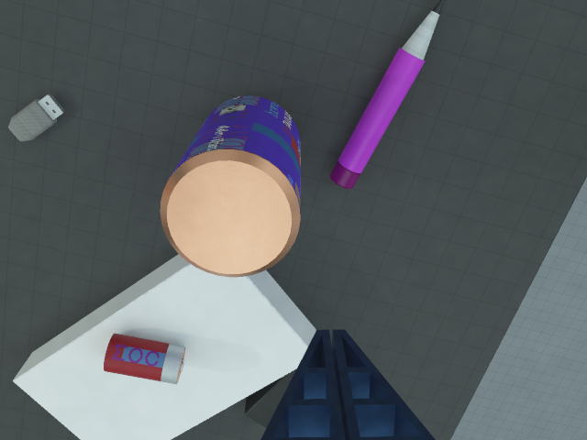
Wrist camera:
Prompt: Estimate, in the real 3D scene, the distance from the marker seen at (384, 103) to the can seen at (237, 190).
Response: 133 mm.

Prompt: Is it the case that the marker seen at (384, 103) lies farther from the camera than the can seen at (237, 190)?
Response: Yes.

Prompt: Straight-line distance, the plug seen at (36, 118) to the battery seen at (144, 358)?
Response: 171 mm.

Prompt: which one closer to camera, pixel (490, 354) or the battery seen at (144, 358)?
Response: The battery seen at (144, 358).

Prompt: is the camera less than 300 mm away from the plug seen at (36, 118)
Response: No.

